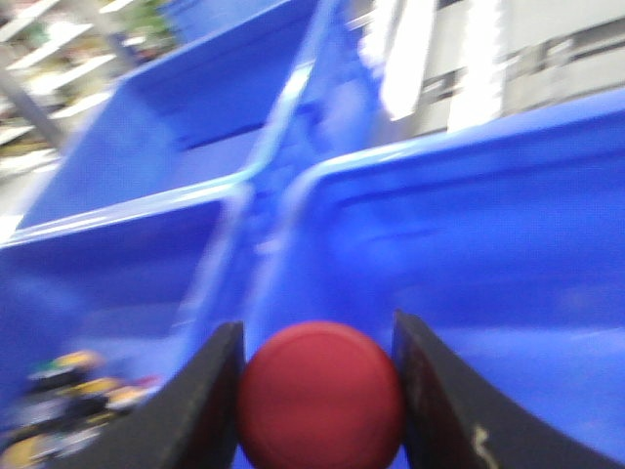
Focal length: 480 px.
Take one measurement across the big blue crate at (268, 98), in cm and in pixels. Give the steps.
Real size ≈ 48.8 cm
Opposite edges: (23, 218), (363, 67)
Size in pixels = √((363 - 23)² + (218 - 67)²) = 372 px
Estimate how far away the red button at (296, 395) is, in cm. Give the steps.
Real size ≈ 3.4 cm
Opposite edges: (239, 395), (401, 395)
Size in pixels = 401 - 239 = 162 px
Distance = focal length × real size / size in pixels = 480 × 3.4 / 162 = 10.1 cm
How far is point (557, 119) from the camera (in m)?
0.270
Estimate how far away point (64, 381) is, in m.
0.538
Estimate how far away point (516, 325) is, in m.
0.376
